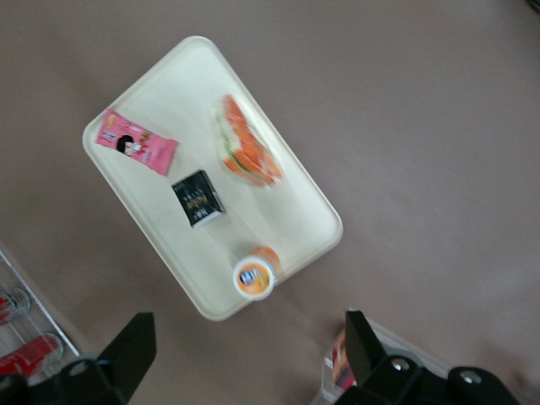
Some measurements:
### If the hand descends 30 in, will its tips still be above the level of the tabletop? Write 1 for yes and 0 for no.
0.

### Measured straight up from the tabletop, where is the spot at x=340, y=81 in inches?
0.0 in.

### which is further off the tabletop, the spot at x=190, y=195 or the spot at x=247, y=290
The spot at x=247, y=290.

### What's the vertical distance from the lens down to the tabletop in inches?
19.4 in.

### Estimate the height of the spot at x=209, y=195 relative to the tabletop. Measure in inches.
1.1 in.

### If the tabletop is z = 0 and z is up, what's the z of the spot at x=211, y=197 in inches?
1.1 in.

